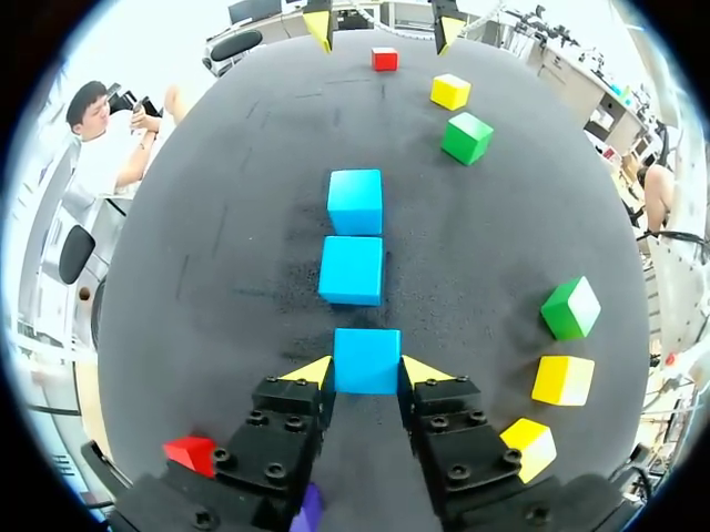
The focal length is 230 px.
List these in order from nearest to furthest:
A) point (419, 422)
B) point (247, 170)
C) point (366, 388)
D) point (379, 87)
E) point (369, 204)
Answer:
1. point (419, 422)
2. point (366, 388)
3. point (369, 204)
4. point (247, 170)
5. point (379, 87)

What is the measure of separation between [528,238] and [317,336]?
16.5cm

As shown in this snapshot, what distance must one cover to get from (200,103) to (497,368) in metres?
0.543

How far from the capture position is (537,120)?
7.73 inches

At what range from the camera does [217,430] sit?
11.1 cm

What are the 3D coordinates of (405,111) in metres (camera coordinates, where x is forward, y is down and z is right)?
(0.194, -0.162, 0.040)

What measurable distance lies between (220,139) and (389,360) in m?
0.287

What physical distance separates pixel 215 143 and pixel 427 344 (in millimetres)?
294

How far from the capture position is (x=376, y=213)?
0.126 m

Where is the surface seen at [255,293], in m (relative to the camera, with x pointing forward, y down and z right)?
(0.142, 0.015, -0.073)

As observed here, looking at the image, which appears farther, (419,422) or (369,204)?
(369,204)

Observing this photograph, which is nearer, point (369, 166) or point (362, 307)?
point (362, 307)

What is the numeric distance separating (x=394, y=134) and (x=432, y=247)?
114 millimetres

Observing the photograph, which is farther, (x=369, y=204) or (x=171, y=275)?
(x=171, y=275)

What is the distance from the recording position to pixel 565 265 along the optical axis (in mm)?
137

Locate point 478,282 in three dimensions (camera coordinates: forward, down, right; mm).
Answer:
(137, 7, 72)

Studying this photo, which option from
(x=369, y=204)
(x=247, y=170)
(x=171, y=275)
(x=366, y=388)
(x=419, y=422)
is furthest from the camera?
(x=247, y=170)

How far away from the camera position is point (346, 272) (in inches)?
4.44

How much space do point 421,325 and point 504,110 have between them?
0.277 meters

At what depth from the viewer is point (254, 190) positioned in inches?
6.69

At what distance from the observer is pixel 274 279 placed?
14.5 centimetres

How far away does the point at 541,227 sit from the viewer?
0.148 meters

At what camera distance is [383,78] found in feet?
0.729
